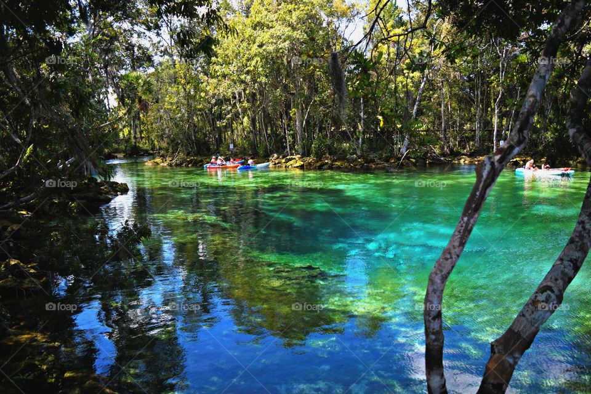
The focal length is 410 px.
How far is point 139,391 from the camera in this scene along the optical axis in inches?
198

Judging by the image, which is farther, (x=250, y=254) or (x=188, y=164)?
(x=188, y=164)

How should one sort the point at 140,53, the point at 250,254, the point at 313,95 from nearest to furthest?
the point at 250,254
the point at 140,53
the point at 313,95

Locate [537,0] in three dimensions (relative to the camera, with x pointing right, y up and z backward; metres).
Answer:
(2.89, 2.35, -4.91)

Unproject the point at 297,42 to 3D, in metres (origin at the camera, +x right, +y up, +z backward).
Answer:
(0.14, 10.35, -27.39)

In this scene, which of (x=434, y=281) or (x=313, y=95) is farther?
(x=313, y=95)

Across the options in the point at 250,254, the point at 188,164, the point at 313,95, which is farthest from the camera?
the point at 188,164

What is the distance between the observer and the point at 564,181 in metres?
21.7

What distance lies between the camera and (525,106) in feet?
9.58

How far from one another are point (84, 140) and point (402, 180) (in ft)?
67.0

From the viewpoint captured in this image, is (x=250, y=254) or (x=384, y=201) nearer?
(x=250, y=254)

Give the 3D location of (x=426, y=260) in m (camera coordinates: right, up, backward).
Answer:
(3.27, -1.58, -10.20)

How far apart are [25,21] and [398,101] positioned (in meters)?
4.51

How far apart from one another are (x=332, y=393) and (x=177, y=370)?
6.94 feet

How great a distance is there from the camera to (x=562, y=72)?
5.16 metres

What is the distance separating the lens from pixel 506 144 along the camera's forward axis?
2.88m

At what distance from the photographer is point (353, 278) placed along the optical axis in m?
9.01

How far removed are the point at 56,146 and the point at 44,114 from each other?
66.2 inches

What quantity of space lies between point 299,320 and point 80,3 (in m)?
5.83

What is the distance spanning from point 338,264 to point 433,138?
22.5 feet

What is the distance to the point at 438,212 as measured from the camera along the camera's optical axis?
15516 mm

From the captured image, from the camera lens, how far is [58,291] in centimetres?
798

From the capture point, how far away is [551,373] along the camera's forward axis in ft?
17.5
